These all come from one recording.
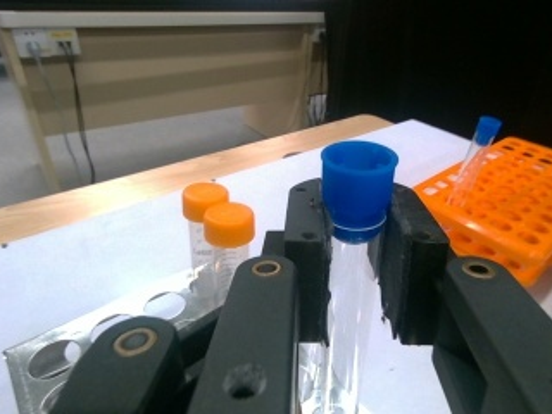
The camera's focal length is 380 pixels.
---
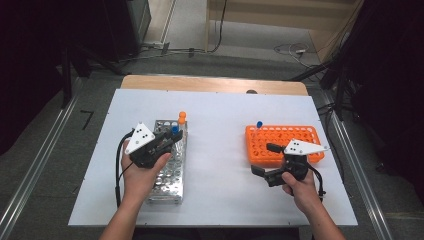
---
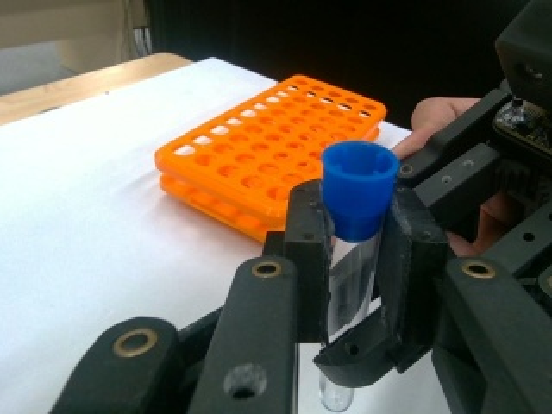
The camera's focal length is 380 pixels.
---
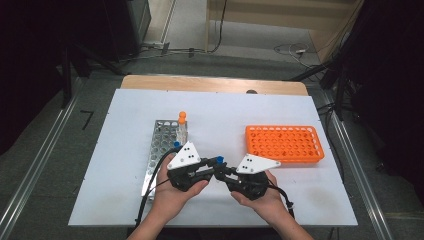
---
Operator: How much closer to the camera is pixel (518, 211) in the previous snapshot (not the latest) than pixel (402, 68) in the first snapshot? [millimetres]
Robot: 1199 millimetres
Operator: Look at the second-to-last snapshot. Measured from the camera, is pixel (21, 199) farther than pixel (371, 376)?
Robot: yes
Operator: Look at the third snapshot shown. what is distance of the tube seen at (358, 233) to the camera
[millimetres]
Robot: 94 millimetres
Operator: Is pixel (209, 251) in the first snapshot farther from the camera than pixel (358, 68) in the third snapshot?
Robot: no
